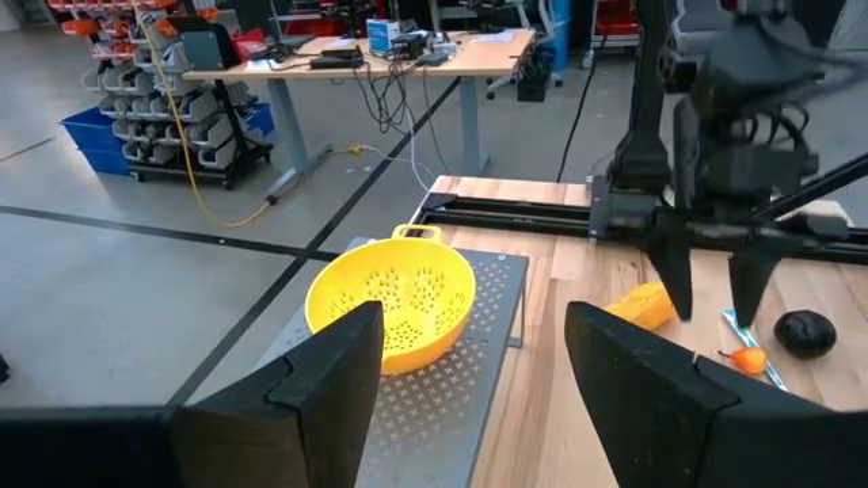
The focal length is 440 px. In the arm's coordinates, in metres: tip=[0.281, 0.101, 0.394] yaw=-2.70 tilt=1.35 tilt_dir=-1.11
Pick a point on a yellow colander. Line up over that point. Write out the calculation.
Yellow colander: pixel (408, 271)
Going straight down, the gripper lands: below the picture
Error right in the picture ≈ -0.060 m
Error up in the picture ≈ 0.289 m
Picture right, in the arm's axes = (cos(yaw), sin(yaw)) = (cos(-2.70), sin(-2.70)) = (-0.904, -0.427)
Picture up, in the arm's axes = (-sin(yaw), cos(yaw)) = (0.427, -0.904)
Move = error right × picture right + error up × picture up = -0.060 × (-0.904, -0.427) + 0.289 × (0.427, -0.904) = (0.178, -0.236) m
Target = tip + move = (0.281, 0.101) + (0.178, -0.236) = (0.459, -0.135) m
Length of the move = √(0.178² + (-0.236)²) = 0.296 m
Lined up before moving (within 0.02 m)? 0.296 ≥ 0.02, so no
